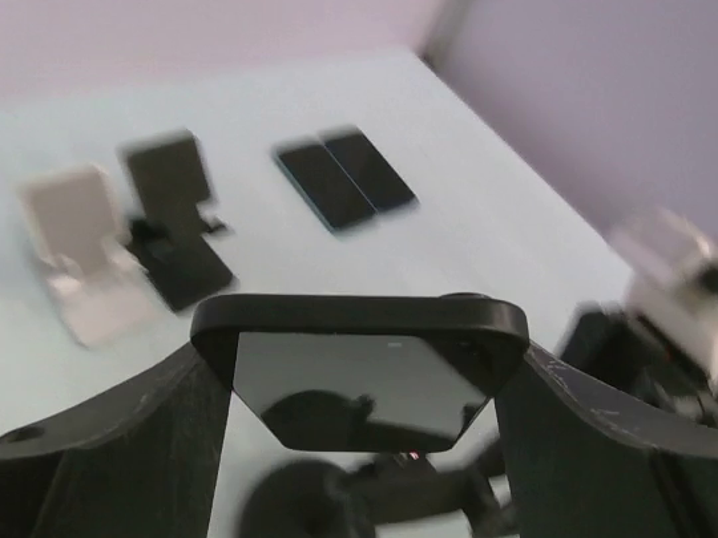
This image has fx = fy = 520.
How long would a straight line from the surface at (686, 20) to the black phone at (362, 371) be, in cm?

77.9 centimetres

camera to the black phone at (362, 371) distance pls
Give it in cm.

Roughly 12.8 centimetres from the viewpoint.

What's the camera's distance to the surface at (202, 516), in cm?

About 11.8 centimetres.

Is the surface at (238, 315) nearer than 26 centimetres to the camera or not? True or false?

true

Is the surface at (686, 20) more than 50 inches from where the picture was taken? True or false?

false

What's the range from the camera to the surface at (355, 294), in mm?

Depth: 566 millimetres.

